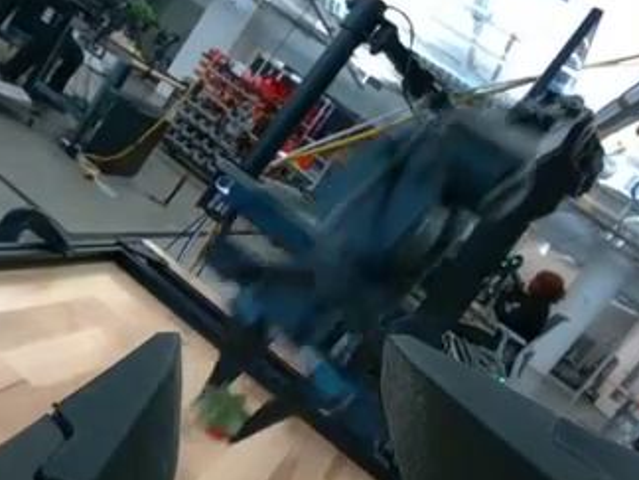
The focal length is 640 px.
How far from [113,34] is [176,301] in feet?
11.503

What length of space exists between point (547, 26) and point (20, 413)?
4.634 metres

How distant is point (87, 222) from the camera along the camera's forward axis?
3.048 metres

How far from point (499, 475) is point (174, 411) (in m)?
0.045

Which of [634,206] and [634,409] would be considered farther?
[634,206]

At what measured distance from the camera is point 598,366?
4522 millimetres

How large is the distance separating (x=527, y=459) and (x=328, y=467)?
22.84 inches

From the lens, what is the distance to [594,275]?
4838 mm

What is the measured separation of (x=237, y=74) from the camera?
13.494 feet

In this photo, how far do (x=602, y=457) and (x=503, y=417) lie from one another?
11 mm

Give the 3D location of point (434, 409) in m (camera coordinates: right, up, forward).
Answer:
(0.015, -0.022, 0.087)

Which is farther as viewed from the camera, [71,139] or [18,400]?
[71,139]

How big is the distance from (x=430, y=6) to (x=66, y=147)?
104.89 inches

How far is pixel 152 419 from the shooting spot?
0.256 feet

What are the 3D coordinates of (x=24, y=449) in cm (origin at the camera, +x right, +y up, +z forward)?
(-3.1, -2.2, 6.3)

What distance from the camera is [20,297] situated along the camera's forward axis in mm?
499

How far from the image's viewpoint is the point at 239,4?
4552 mm

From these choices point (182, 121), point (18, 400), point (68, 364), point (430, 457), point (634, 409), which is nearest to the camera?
point (430, 457)

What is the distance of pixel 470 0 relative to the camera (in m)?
4.539

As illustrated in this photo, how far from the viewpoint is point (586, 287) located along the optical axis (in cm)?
484.7

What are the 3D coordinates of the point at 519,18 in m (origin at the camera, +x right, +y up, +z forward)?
(1.305, 1.468, 4.485)

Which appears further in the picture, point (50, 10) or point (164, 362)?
point (50, 10)

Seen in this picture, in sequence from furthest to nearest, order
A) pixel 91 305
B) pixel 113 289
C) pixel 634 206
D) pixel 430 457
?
pixel 634 206 → pixel 113 289 → pixel 91 305 → pixel 430 457
